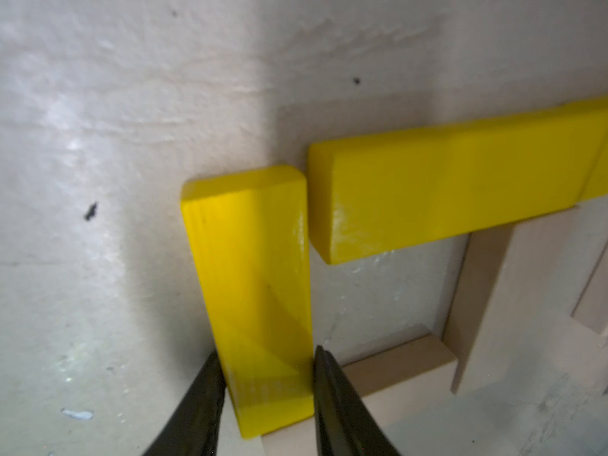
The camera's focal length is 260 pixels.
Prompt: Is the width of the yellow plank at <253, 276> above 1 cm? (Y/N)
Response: Y

